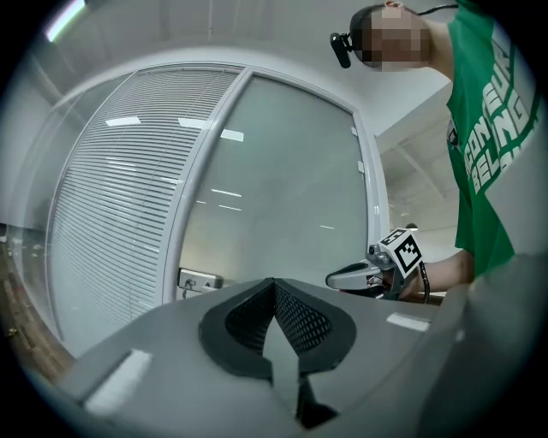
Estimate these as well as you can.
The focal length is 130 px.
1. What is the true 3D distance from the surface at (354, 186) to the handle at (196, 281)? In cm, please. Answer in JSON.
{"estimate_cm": 88.3}
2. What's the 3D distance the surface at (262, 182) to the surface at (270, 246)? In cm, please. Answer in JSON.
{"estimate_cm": 26.7}
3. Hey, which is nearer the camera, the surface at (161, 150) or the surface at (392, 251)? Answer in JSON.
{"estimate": "surface at (392, 251)"}
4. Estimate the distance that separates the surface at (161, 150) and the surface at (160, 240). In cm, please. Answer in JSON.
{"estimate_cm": 38.5}
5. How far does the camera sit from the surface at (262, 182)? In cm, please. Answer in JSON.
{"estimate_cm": 53.2}
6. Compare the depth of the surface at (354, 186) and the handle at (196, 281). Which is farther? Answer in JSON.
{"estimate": "surface at (354, 186)"}
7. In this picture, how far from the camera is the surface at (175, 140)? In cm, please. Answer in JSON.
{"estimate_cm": 43.9}
